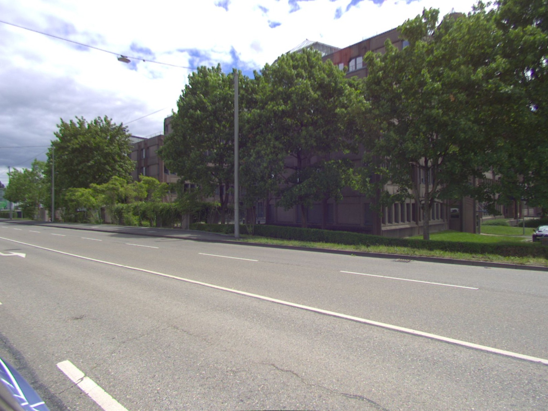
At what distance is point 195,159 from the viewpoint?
23.2 meters

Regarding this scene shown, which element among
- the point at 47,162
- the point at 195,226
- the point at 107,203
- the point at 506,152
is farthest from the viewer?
the point at 47,162

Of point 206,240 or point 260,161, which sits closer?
point 206,240

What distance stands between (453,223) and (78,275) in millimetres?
38440

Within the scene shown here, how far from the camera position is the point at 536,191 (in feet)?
46.6

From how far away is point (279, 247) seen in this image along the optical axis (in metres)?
14.3

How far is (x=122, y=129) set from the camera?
48672mm

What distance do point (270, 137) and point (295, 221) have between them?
15.2 meters

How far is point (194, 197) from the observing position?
1035 inches

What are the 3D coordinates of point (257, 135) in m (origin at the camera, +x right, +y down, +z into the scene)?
(-1.00, -4.17, 20.84)

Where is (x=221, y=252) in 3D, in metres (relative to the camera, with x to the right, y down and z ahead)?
(-2.02, 1.74, 13.14)

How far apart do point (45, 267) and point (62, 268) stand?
1.89ft

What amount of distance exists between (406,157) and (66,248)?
1584 cm

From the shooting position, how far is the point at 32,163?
59931 mm

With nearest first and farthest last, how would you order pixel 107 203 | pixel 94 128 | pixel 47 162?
pixel 107 203
pixel 94 128
pixel 47 162

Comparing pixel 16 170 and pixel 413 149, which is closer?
pixel 413 149

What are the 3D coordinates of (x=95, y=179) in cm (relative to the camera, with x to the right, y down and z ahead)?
(-2512, -357, 4858)

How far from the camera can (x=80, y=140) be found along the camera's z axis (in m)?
44.7

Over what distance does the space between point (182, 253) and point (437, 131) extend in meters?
12.2

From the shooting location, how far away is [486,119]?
15418 millimetres

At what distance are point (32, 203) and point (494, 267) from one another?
240 feet

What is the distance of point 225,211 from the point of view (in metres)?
29.4

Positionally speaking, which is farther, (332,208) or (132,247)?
(332,208)
